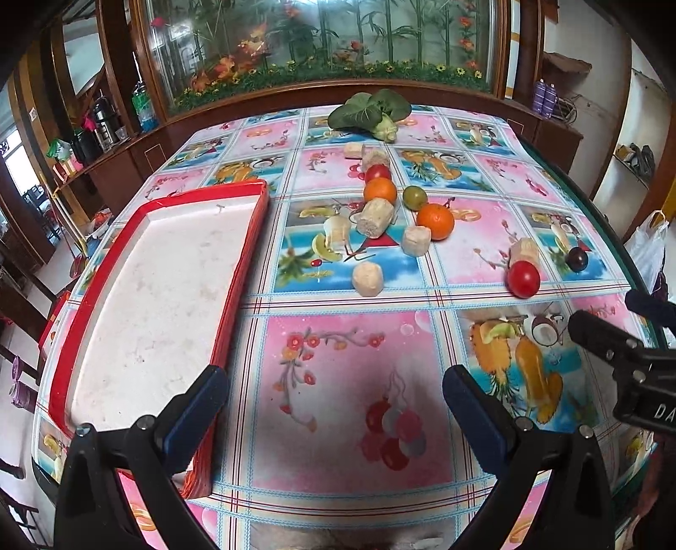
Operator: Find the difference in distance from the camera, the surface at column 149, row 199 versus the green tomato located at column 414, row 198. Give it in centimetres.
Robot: Just about 8.6 centimeters.
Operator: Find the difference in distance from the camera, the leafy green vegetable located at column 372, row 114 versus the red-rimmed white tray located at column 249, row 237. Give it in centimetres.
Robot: Just about 13.8 centimeters.
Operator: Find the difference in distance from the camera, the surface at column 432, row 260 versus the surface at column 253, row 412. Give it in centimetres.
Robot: Just about 6.5 centimeters.
